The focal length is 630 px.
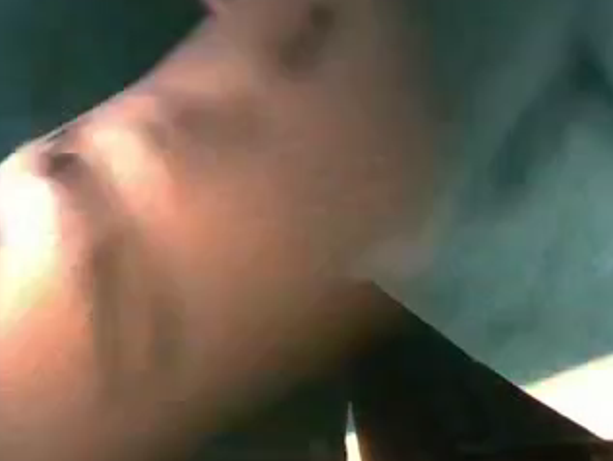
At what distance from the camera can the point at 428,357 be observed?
3.03 inches

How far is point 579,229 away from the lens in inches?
5.65

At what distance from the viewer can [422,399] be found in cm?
6.7

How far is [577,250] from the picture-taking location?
0.477 ft

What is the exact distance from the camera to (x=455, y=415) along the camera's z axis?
0.06 metres

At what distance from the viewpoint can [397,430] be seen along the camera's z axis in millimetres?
74

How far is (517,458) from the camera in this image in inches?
1.79

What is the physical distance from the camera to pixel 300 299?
3.61 inches
